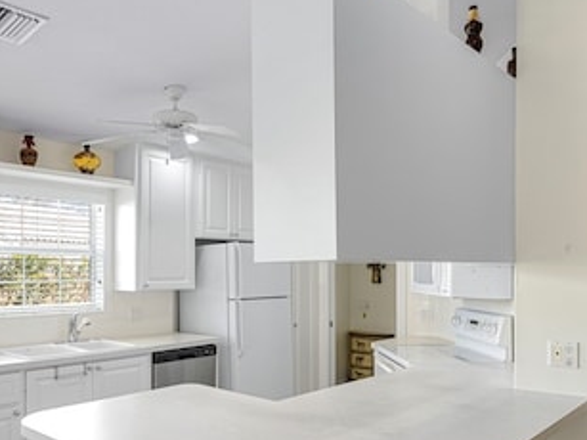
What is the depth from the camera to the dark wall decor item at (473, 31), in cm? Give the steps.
Opposite edges: (473, 4), (474, 50)
True size parallel to the image plane ≈ 19.4 cm
Size in pixels = sqrt((474 - 473)^2 + (50 - 4)^2) = 46 px
Focal length ≈ 570 px
Distance from the camera = focal length * true size / size in pixels = 570 * 19.4 / 46 = 240.4 cm
